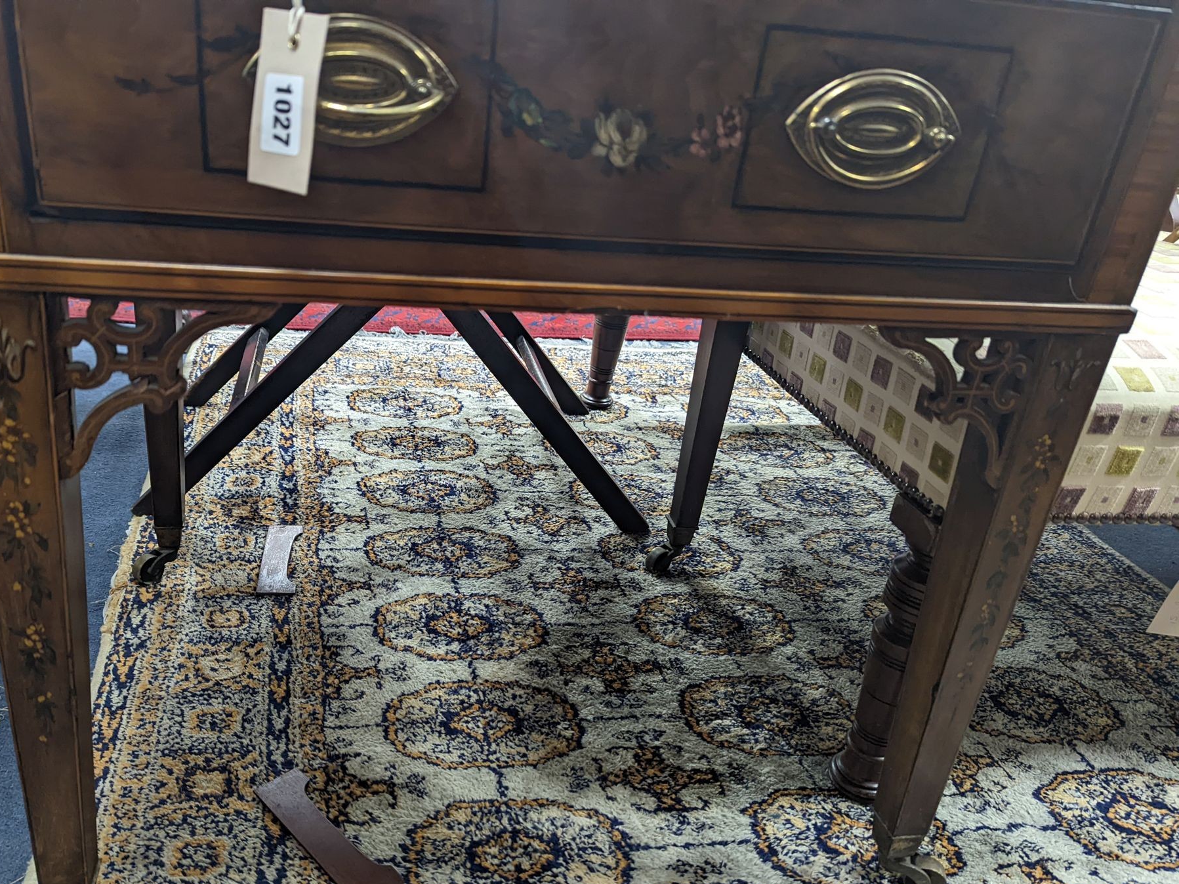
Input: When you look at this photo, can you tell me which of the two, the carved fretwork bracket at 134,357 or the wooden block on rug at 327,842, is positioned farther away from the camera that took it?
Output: the wooden block on rug
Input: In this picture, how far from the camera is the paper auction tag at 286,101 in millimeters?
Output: 632 mm from the camera.
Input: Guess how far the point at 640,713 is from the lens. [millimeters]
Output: Estimated at 1106 mm.
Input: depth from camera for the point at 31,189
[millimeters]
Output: Roughly 643 mm from the viewpoint.
